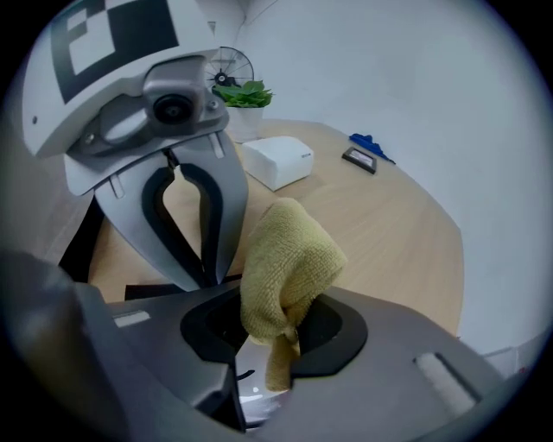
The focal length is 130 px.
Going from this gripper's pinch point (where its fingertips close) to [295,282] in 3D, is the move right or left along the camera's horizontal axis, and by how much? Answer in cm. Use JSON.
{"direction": "right", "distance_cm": 1.8}

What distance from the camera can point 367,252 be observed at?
6.21 inches

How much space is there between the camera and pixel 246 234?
6.07 inches

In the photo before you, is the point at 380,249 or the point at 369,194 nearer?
the point at 380,249

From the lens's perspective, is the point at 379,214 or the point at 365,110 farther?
the point at 365,110

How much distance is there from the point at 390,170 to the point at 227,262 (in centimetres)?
63.2

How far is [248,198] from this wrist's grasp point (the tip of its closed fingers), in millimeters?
124

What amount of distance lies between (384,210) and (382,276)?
159mm

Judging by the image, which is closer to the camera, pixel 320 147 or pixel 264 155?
pixel 264 155

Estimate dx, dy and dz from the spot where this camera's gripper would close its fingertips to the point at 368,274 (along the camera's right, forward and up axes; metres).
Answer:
(0.123, 0.030, -0.020)

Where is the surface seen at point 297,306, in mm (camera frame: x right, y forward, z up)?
(13, 69, -55)

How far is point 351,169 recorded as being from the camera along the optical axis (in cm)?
32.2

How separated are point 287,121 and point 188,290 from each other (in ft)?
2.635

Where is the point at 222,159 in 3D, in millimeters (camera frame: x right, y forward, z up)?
(-33, 72, 35)

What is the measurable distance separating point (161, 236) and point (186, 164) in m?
0.045

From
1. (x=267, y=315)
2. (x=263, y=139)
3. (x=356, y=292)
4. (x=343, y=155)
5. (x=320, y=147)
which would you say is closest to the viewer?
(x=267, y=315)

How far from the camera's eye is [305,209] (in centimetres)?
19.5

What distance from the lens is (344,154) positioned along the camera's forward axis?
35.9cm

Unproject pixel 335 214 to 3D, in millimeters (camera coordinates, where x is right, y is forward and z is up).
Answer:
(95, 198, 4)

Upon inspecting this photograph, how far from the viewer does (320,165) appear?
1.001ft

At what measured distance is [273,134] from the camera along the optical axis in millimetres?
414

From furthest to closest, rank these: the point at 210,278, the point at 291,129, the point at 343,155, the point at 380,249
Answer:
the point at 291,129 → the point at 343,155 → the point at 380,249 → the point at 210,278

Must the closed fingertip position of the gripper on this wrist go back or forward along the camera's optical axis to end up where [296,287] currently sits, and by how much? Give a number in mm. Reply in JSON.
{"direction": "back", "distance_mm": 38}

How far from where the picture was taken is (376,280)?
13.2 centimetres

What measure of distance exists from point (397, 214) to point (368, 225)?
0.389ft

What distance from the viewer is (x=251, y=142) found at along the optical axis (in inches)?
7.86

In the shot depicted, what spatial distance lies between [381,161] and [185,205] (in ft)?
2.268
